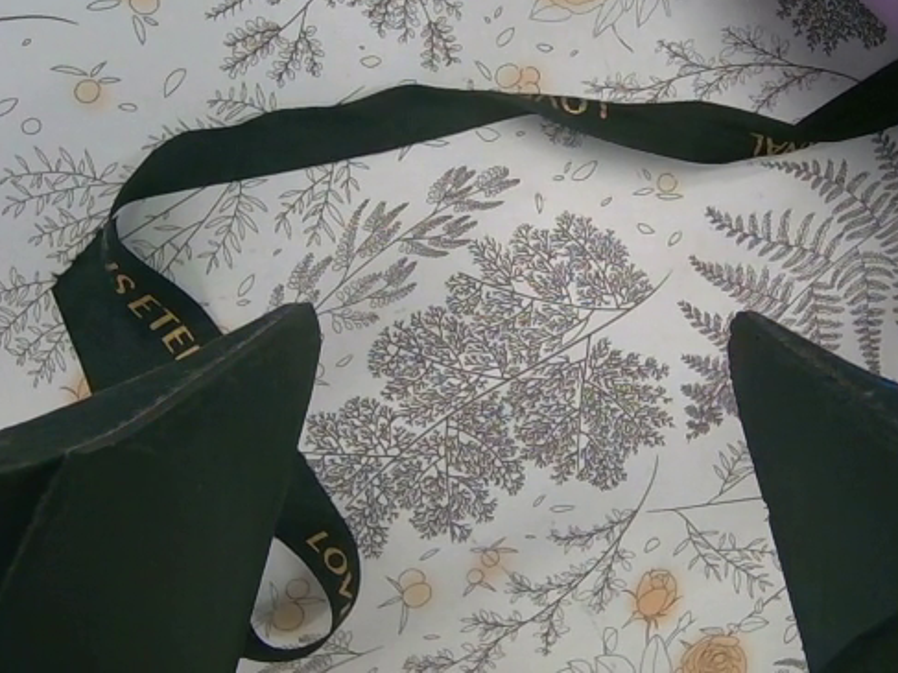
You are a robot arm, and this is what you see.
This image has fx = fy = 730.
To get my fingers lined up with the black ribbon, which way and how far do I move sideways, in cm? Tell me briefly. Approximately 13.9 cm left.
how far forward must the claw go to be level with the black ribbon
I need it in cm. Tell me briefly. Approximately 5.6 cm.
